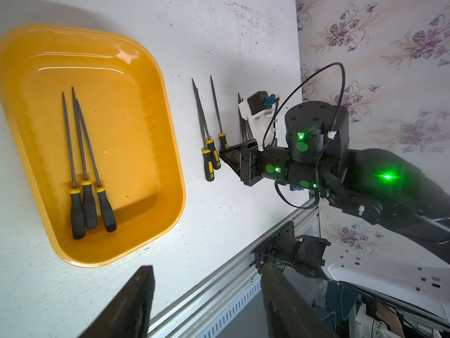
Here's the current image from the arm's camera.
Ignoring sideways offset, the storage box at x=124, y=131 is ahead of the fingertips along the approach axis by 223 millimeters.
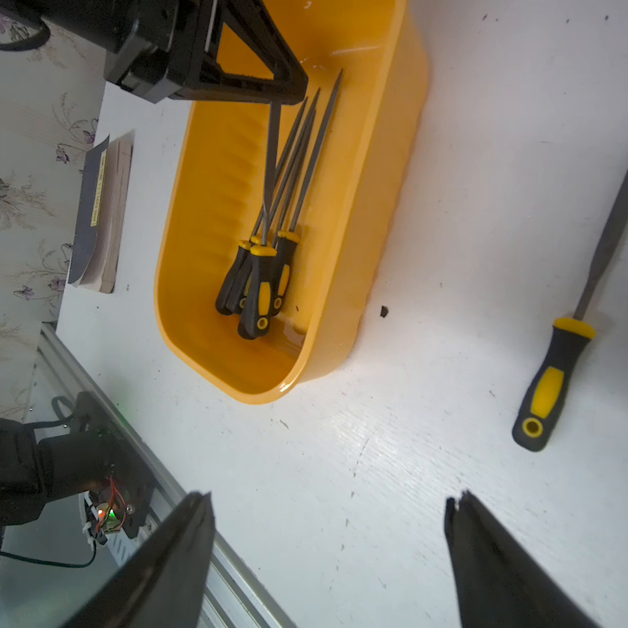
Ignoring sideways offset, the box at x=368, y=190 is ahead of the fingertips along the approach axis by 126 millimeters.
